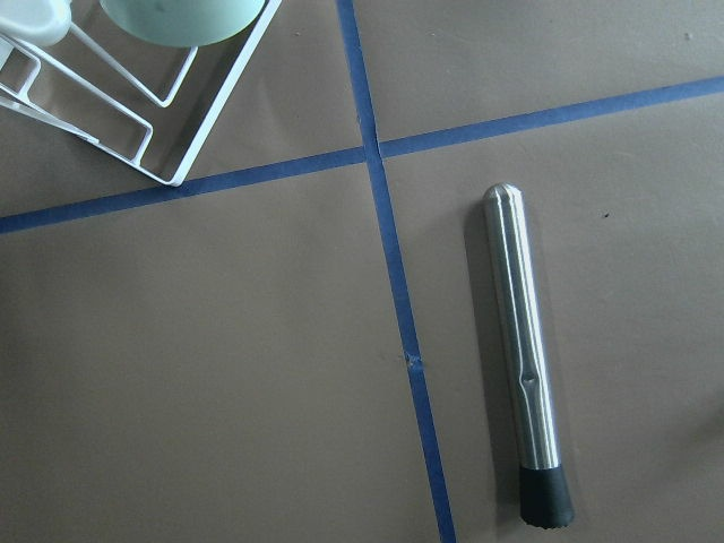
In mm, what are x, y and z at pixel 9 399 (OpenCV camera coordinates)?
(-224, 80, 332)

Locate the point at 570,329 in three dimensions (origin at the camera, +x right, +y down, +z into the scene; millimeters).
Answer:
(132, 35, 334)

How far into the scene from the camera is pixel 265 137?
0.33 m

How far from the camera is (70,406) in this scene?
1.092 feet

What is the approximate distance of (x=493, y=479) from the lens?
33.9 centimetres

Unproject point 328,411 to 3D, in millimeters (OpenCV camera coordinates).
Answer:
(-22, 87, 335)

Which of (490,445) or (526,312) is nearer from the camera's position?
(526,312)

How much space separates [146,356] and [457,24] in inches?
11.16

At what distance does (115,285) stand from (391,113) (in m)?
0.20

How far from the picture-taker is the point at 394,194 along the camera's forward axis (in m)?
0.33

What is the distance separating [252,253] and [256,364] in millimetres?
70

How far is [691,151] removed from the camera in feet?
1.08

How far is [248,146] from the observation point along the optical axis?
0.33 metres

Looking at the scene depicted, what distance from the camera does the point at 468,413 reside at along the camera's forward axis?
336 millimetres

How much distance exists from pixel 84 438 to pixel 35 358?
59 millimetres

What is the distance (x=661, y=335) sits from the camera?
335 millimetres

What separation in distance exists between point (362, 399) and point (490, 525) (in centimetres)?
11.7

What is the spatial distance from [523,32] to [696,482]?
309 mm

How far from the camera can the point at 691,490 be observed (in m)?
0.34
